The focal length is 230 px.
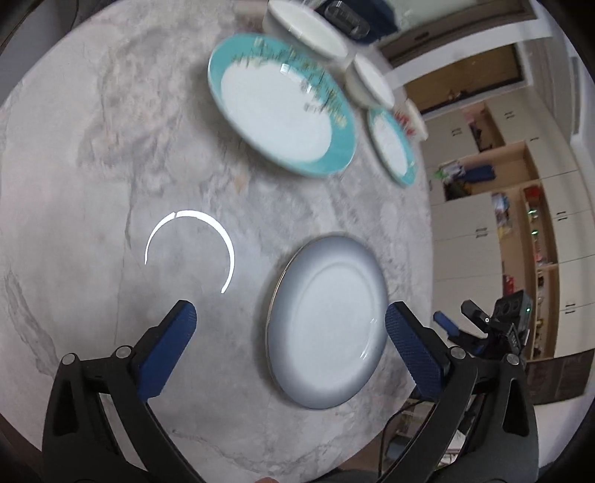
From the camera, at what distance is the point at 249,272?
239mm

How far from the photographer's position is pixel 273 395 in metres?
0.226

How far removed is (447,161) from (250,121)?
124.66 inches

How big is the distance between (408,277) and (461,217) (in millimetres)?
2513

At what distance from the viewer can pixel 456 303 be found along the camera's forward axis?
2039mm

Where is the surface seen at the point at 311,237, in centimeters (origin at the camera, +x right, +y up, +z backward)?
(2.7, 0.2, -30.1)

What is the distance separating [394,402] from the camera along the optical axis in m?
0.383

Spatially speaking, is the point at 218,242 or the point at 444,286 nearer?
the point at 218,242

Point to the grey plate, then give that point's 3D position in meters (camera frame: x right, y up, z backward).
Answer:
[328, 327], at (0.049, -0.118, -0.288)

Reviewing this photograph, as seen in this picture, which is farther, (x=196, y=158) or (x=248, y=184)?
(x=248, y=184)

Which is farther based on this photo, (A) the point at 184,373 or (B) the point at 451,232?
(B) the point at 451,232

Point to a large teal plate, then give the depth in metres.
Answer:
(280, 103), 0.309 metres

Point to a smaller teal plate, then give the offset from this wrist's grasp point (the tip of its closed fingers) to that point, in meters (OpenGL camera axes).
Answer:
[390,147], offset (0.255, 0.268, -0.388)

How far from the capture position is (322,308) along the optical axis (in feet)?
0.937

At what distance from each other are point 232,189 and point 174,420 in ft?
0.843

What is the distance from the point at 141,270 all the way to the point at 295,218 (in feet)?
0.618

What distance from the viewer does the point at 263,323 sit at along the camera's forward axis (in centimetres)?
23.7

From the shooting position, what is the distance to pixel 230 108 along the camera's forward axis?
25.2 cm

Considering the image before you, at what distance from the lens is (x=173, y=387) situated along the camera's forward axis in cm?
16.5

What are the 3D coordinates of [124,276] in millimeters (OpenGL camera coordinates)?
(-146, -34, -161)
